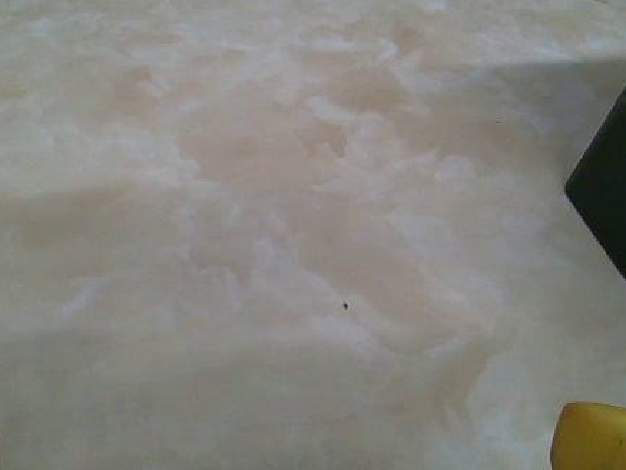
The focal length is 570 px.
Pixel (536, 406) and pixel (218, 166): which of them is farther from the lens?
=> pixel (218, 166)
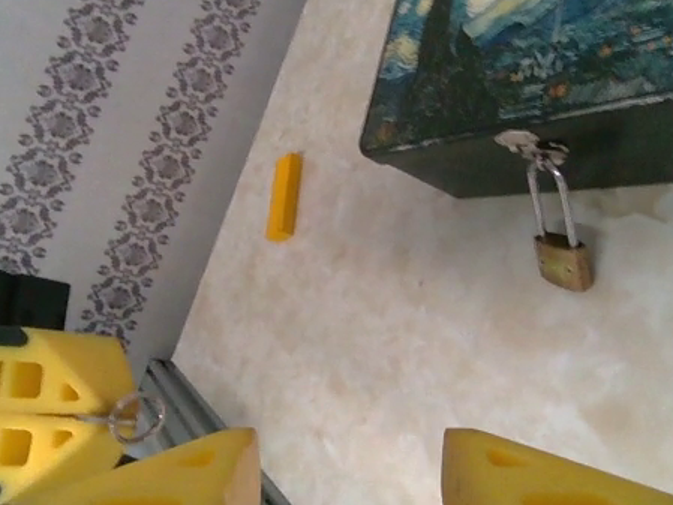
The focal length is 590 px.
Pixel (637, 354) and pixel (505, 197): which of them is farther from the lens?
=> pixel (505, 197)
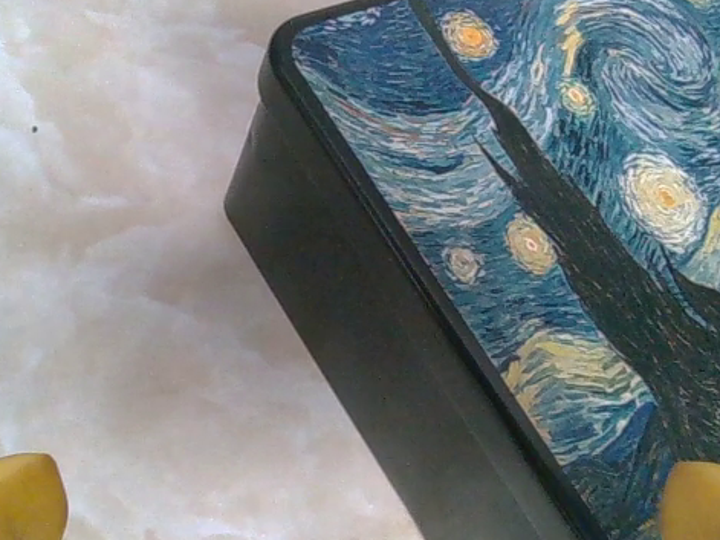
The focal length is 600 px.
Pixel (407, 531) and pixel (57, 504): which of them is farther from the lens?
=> pixel (407, 531)
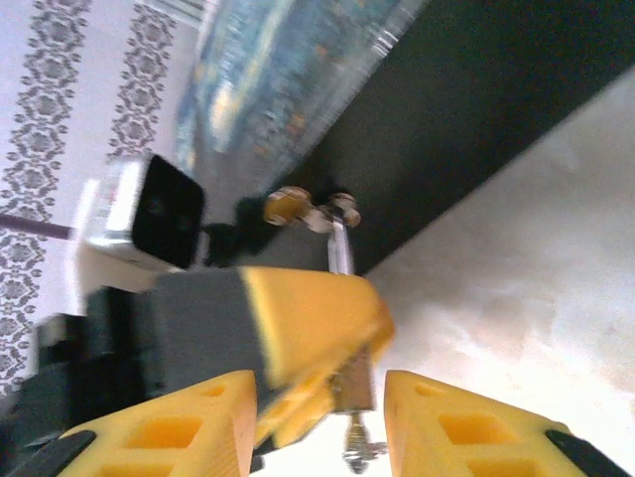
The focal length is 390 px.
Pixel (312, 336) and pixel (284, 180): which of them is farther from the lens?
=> pixel (284, 180)
